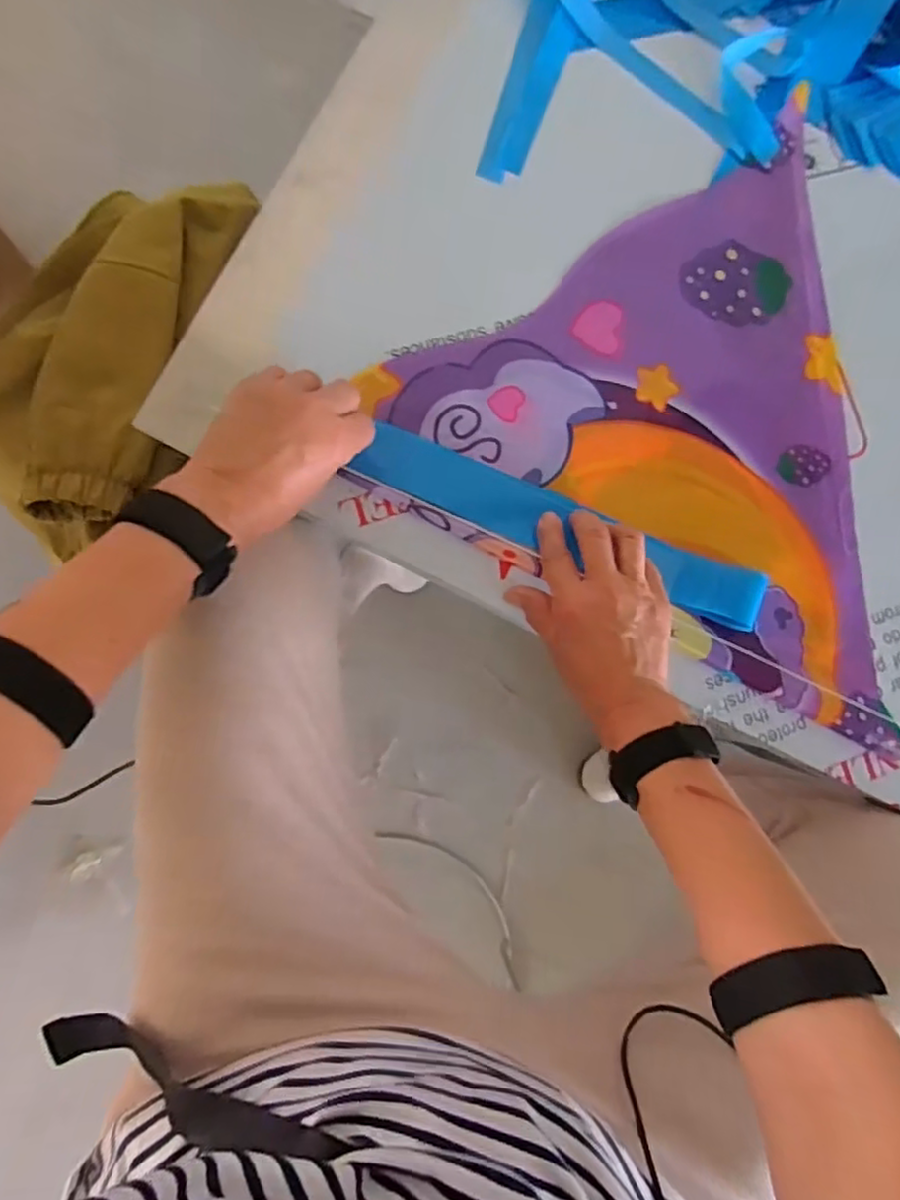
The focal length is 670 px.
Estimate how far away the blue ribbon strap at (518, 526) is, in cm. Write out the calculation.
Edge pixels: (363, 449), (759, 609)
Physical size: about 32.3 cm
Size in the image = sqrt((759 - 363)^2 + (609 - 449)^2) = 427 px
Depth = focal length * physical size / size in the image = 670 * 32.3 / 427 = 50.7 cm
